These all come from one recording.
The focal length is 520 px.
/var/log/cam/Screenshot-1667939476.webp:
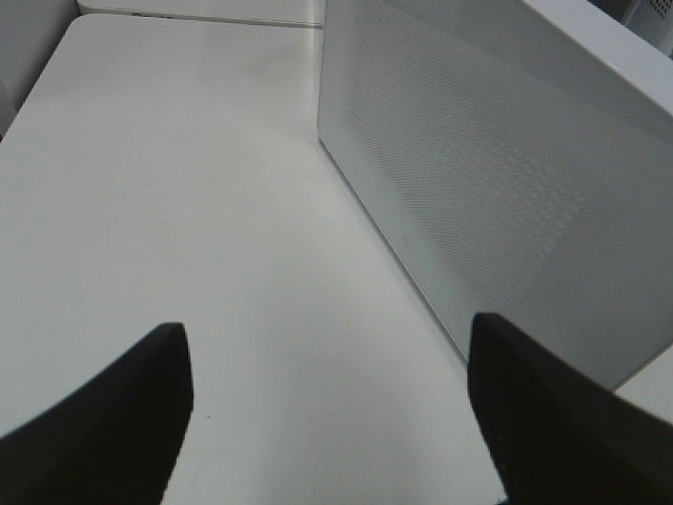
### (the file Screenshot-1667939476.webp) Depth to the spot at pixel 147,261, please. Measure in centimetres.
Roughly 45 cm from the viewpoint.

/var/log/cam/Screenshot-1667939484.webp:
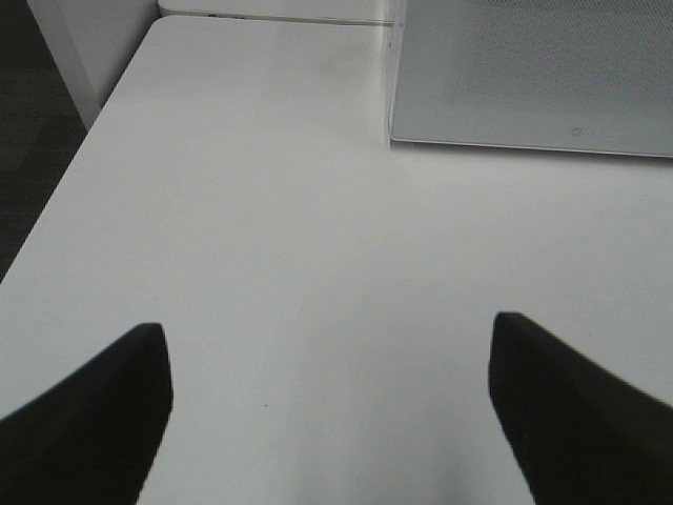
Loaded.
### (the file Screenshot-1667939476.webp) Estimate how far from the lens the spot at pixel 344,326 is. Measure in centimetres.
The camera is 42 cm from the spot at pixel 344,326.

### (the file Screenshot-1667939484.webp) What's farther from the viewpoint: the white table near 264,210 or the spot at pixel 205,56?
The spot at pixel 205,56 is further away.

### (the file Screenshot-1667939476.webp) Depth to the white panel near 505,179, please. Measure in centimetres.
The white panel near 505,179 sits about 29 cm away.

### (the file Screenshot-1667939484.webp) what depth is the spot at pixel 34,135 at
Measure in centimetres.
Around 156 cm.

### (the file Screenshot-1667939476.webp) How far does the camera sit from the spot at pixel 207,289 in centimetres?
About 43 cm from the camera.

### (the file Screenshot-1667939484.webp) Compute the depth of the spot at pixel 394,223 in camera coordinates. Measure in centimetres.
Maybe 47 cm.

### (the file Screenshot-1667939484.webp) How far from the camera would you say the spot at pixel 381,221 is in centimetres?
Approximately 47 cm.

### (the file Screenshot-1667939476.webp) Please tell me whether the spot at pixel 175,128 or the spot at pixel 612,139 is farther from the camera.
Farther: the spot at pixel 175,128

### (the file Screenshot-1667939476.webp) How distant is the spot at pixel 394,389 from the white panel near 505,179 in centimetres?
roughly 18 cm

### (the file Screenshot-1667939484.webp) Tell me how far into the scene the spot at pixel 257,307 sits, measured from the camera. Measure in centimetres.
I'd say 41 cm.

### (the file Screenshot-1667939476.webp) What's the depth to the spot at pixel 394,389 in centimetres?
Estimated at 39 cm.

